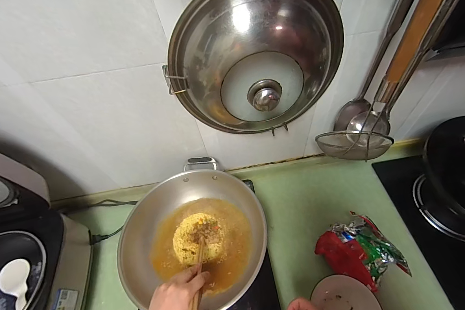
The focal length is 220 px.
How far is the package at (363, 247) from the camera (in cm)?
56.2
